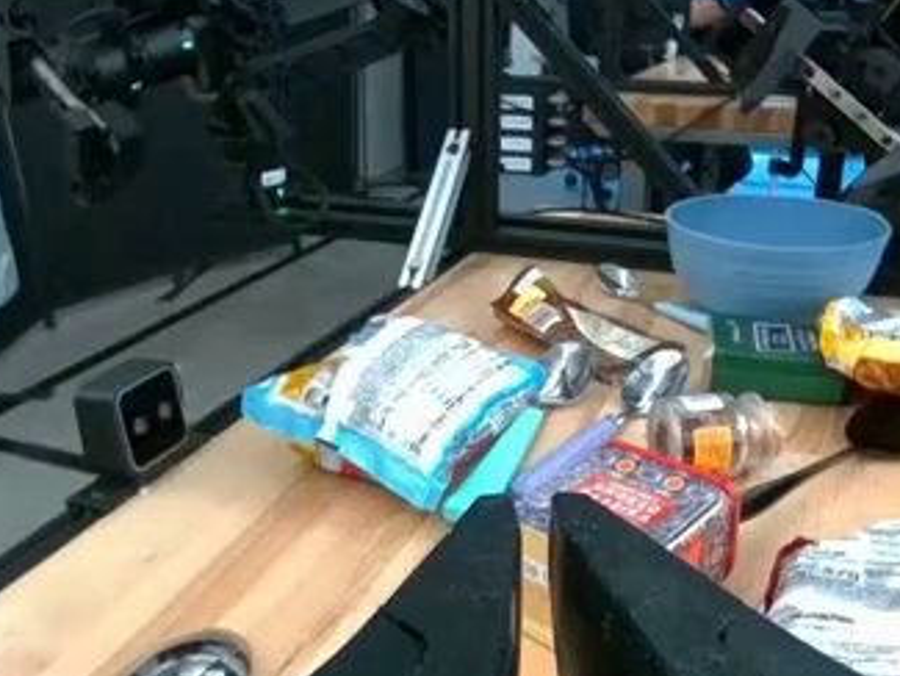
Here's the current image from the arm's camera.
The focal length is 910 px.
Quick check: fingertips to the blue-white packet at column 414, row 397, along the approach axis, how far? Write numbers in words.
Twelve inches.
Is the blue-white packet at column 414, row 397 left or right of the robot hand?
Left.
